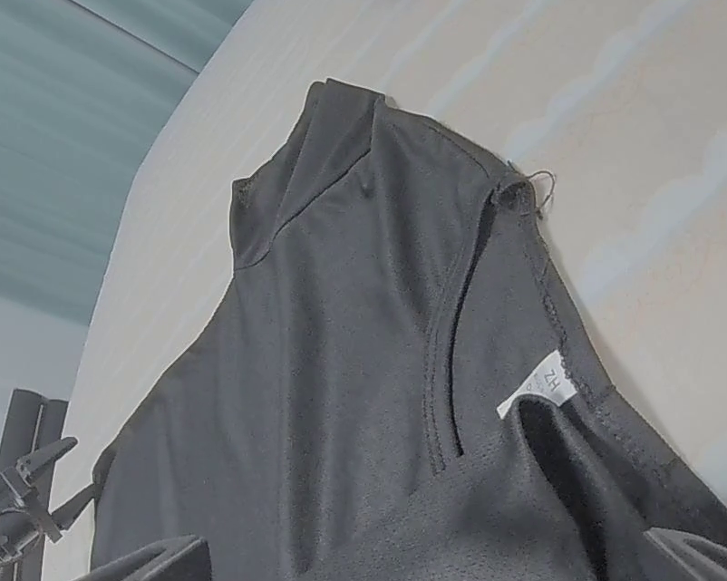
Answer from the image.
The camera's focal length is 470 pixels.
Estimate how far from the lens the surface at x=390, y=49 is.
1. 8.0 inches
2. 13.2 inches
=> 2
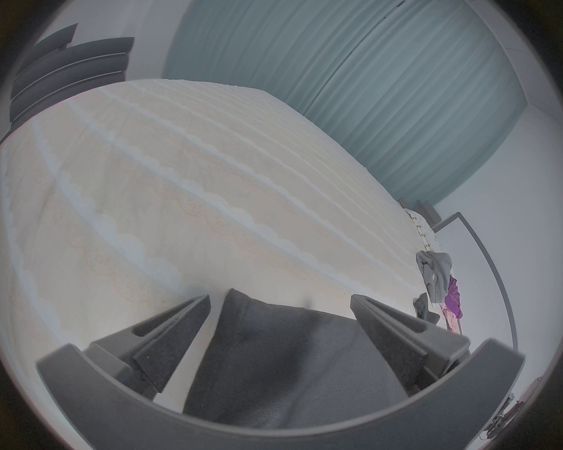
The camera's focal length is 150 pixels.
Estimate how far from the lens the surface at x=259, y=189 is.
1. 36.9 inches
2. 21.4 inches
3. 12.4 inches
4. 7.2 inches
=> 4
